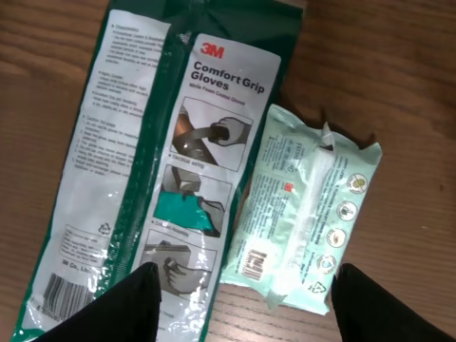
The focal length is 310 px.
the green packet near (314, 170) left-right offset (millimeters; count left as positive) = -46
